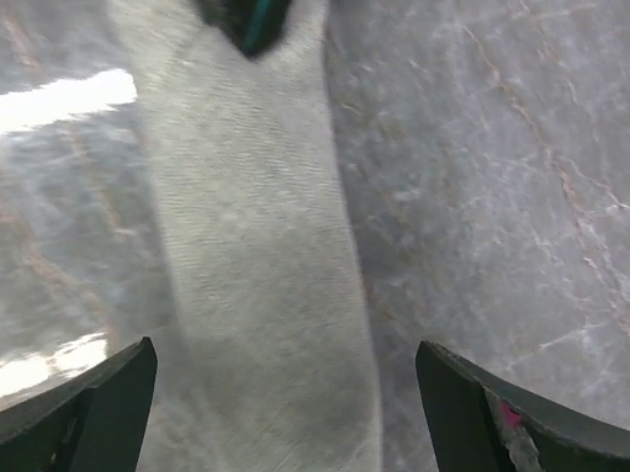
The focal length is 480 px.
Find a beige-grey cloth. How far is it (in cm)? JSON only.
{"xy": [259, 242], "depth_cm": 17.3}
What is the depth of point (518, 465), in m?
0.085
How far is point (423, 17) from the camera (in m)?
0.168
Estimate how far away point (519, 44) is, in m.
0.176
